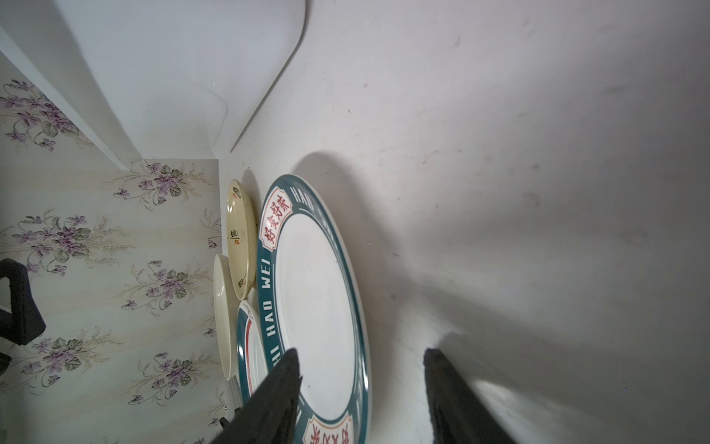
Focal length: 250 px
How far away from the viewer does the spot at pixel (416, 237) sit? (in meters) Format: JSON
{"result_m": 0.102}
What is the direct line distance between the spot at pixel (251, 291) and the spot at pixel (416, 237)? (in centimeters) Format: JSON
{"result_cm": 32.7}
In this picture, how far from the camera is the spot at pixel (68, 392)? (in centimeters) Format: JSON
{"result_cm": 52.0}
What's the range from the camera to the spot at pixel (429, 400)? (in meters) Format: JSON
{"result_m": 0.095}
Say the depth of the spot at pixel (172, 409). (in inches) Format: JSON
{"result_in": 24.5}
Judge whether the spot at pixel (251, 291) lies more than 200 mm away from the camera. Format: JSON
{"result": true}
